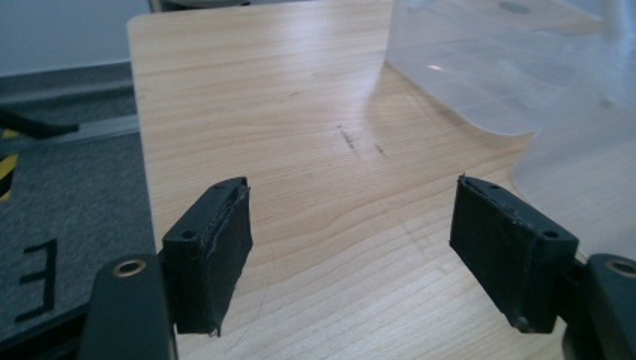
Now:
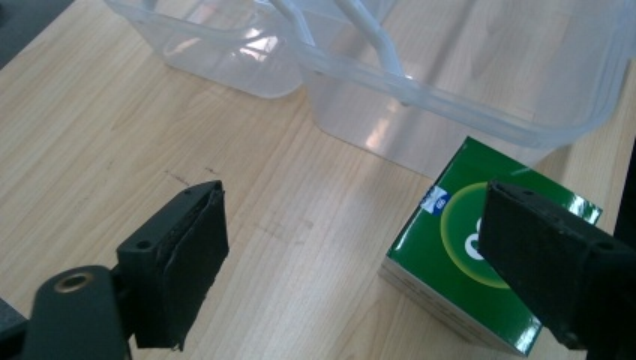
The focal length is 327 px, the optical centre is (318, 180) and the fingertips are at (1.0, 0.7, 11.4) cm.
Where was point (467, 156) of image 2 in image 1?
out of view
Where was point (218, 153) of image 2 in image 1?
[395, 142]
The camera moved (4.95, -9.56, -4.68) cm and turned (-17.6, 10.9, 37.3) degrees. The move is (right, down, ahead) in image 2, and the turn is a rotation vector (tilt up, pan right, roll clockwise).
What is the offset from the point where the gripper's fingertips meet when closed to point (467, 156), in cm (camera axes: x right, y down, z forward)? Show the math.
Match in image 1: out of view, so can't triangulate
Depth ≈ 18.1 cm
Right of the camera = (x − centre x) × depth / focal length = (467 − 318) × 18.1 / 327 = 8.2 cm
Down from the camera = (y − centre y) × depth / focal length = (156 − 180) × 18.1 / 327 = -1.3 cm
From the fingertips = (right, down, depth) − fingertips = (8.2, -1.3, 18.1) − (1.0, 0.7, 11.4) = (7.2, -2.0, 6.7) cm
Between the fingers? no
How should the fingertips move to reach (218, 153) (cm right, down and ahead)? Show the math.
Match in image 1: (395, 142)
Lens distortion: small
Without the rotation = (395, 142) rotated by (17.6, -10.9, -37.3) degrees = (264, 18)
Parallax in y = 18 − 153 = -135 px
Pixels from centre = 18 − 180 = -162 px
Depth = (focal length × move down − pixels from centre × move ahead) / parallax = (327 × (-9.56) − (-162) × (-4.68)) / (-135) = (-3126.12 − 758.16) / (-135) = -3884.28 / (-135) = 28.8 cm
Right of the camera = (x − centre x) × depth / focal length = (218 − 318) × 28.8 / 327 = -8.8 cm
Down from the camera = (y − centre y) × depth / focal length = (153 − 180) × 28.8 / 327 = -2.4 cm
From the fingertips = (right, down, depth) − fingertips = (-8.8, -2.4, 28.8) − (1.0, 0.7, 11.4) = (-9.8, -3.1, 17.4) cm
Between the fingers? no
